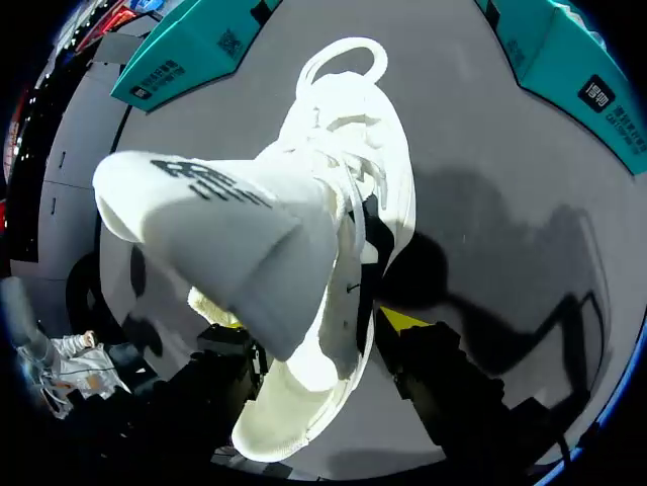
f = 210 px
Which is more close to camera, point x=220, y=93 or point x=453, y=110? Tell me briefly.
Comparing how far point x=220, y=93 and point x=453, y=110 are from the camera, the nearer is point x=453, y=110.
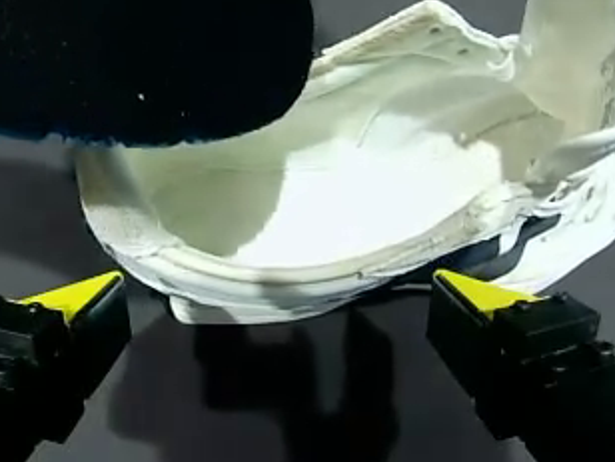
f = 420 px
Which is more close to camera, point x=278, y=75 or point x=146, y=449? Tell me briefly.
Comparing how far point x=278, y=75 and point x=146, y=449 are from the camera, the nearer is point x=278, y=75.
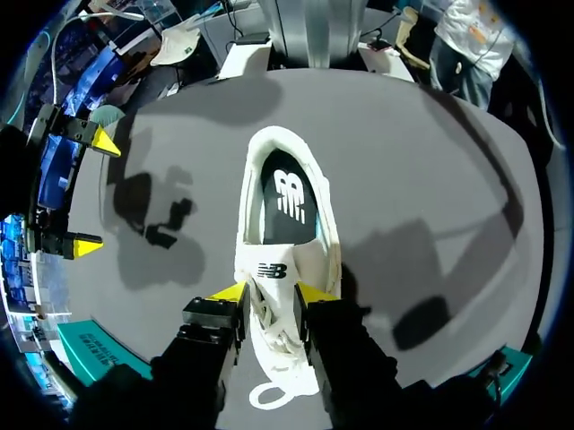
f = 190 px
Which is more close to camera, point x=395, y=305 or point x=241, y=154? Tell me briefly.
Comparing how far point x=395, y=305 and point x=241, y=154 are from the camera, the nearer is point x=395, y=305.
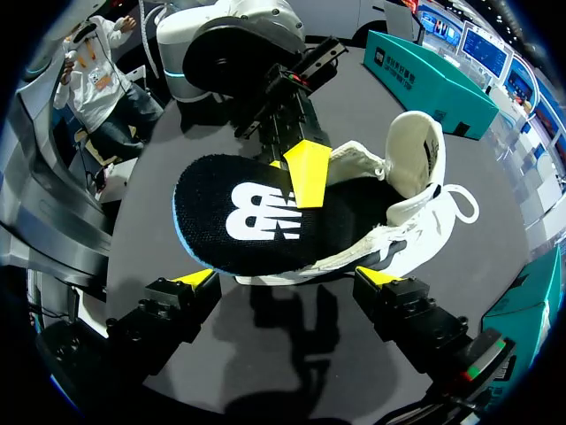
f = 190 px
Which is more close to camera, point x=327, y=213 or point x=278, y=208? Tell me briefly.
Comparing how far point x=327, y=213 and point x=278, y=208 are from the camera, the nearer is point x=278, y=208.
